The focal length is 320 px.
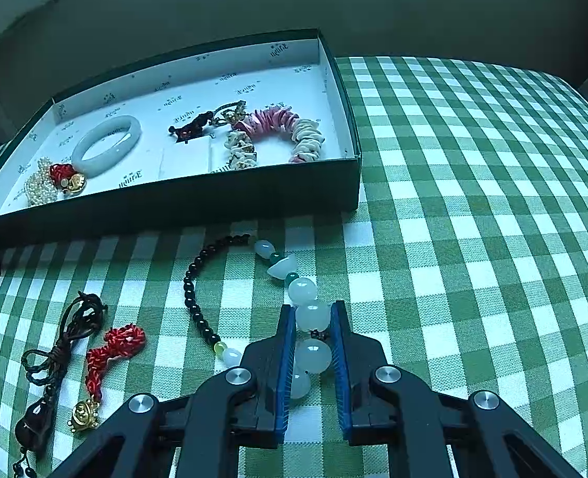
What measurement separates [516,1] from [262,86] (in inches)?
20.92

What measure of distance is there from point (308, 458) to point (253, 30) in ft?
1.869

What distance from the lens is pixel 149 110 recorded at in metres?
0.260

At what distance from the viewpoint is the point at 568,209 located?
146 millimetres

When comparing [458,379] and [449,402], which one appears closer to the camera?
[449,402]

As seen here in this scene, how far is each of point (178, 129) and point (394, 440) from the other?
23.3 centimetres

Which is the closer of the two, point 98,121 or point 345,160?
point 345,160

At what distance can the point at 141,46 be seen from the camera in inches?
18.09

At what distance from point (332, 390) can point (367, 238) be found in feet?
0.240

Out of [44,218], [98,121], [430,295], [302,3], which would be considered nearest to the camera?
[430,295]

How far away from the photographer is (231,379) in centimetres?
7.5

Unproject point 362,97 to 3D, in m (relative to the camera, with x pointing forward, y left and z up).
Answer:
(0.232, -0.053, 0.113)

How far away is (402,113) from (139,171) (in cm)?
19.5

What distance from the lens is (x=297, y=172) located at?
0.455 ft

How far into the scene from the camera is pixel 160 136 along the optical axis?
8.95 inches

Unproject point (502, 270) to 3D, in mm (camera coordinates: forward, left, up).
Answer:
(130, -100, -16)

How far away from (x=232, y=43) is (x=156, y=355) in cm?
28.1

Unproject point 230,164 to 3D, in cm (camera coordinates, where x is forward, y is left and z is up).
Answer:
(17.9, 3.7, 4.3)

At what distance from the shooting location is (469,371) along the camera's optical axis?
0.347ft

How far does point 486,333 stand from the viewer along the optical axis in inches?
4.48

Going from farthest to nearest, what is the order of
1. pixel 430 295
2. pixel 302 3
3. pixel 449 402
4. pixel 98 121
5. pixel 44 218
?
pixel 302 3, pixel 98 121, pixel 44 218, pixel 430 295, pixel 449 402

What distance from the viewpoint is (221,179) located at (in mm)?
140
